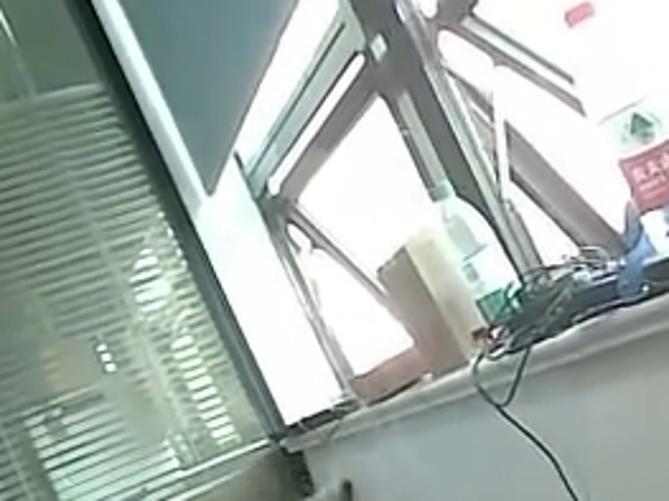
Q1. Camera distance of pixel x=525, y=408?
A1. Pixel x=525, y=408 sits about 149.5 centimeters away.

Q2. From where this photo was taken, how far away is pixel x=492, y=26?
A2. Somewhere near 148.9 centimeters.

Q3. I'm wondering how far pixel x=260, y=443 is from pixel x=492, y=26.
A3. Around 128.7 centimeters, point to point.

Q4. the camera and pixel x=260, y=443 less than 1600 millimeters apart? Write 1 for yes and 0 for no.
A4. 0

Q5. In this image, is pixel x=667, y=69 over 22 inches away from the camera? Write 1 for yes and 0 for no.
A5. 1

